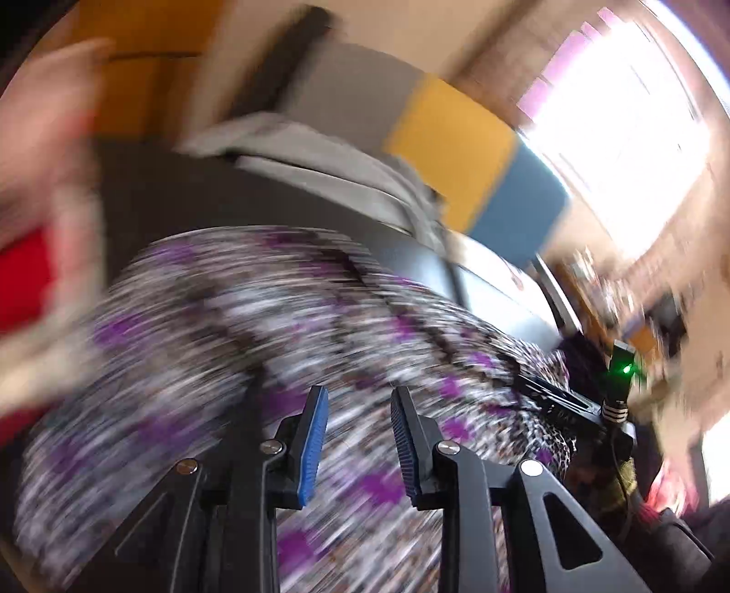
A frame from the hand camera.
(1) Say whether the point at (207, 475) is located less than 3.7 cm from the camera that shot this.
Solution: No
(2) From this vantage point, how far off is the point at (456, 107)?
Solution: 70.3 cm
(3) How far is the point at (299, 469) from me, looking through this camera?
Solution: 6.9 cm
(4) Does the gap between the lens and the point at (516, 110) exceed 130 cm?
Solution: No
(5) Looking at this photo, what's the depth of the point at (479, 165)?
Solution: 80.6 cm
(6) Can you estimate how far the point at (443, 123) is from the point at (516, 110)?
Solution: 36.4 cm
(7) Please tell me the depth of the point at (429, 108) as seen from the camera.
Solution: 70.8 cm
